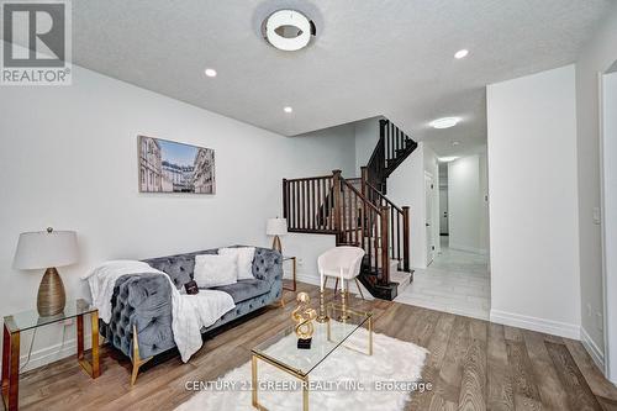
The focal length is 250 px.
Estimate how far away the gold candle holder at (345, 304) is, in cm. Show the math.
Endpoints: (346, 279), (345, 322)
Real size ≈ 40.0 cm
Size in the image = sqrt((346 - 345)^2 + (322 - 279)^2) = 43 px
Depth = focal length * real size / size in the image = 250 * 40.0 / 43 = 232.6 cm
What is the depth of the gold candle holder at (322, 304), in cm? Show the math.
Endpoints: (323, 289), (323, 323)
Real size ≈ 29.9 cm
Size in the image = 323 - 289 = 34 px
Depth = focal length * real size / size in the image = 250 * 29.9 / 34 = 219.9 cm
